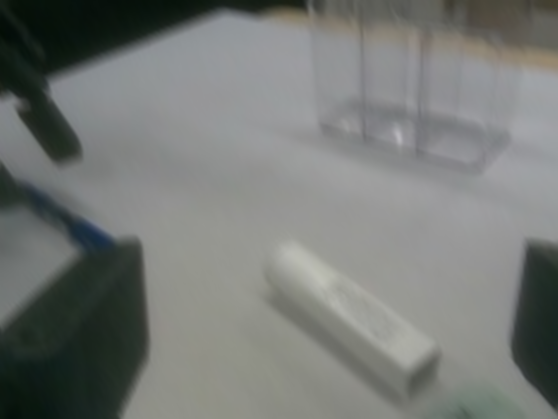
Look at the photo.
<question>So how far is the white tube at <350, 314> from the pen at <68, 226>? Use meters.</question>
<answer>0.188 m.</answer>
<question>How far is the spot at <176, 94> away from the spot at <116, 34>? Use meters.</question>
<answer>0.667 m.</answer>
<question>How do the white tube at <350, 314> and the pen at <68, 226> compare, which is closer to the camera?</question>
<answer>The white tube.</answer>
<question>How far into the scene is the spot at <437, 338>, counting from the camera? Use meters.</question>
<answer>0.226 m.</answer>
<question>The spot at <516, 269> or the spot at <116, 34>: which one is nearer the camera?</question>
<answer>The spot at <516, 269>.</answer>
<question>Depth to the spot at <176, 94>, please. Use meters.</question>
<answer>0.478 m.</answer>
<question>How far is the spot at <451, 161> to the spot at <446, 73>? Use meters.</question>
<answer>0.058 m.</answer>
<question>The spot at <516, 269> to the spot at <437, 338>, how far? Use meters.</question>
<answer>0.063 m.</answer>
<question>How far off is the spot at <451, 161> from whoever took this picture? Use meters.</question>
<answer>0.336 m.</answer>
